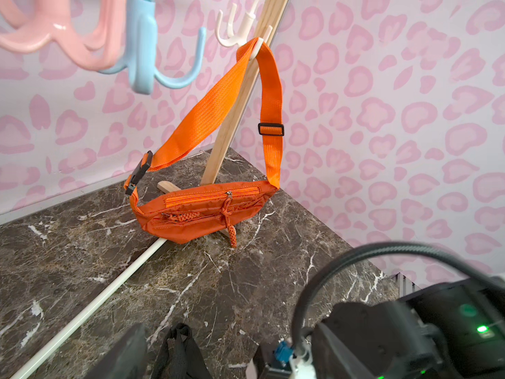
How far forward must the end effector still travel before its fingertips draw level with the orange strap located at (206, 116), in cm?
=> About 26.3 centimetres, forward only.
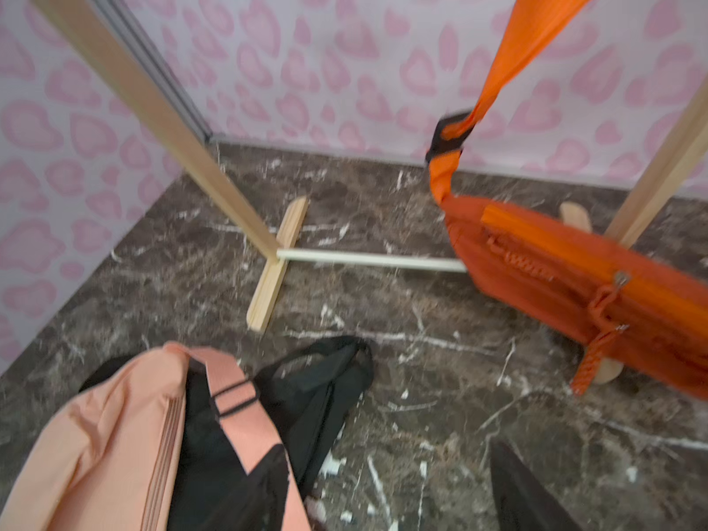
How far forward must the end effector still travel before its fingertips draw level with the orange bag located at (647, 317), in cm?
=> About 14.2 centimetres, forward only.
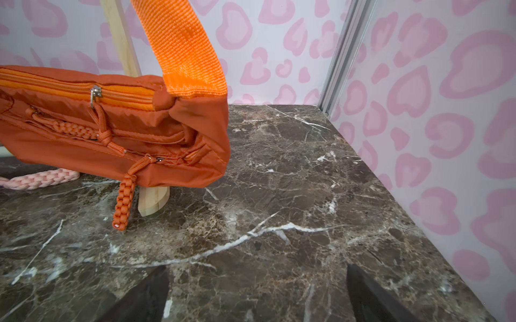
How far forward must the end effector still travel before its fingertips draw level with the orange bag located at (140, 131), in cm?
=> About 9.8 centimetres, forward only.
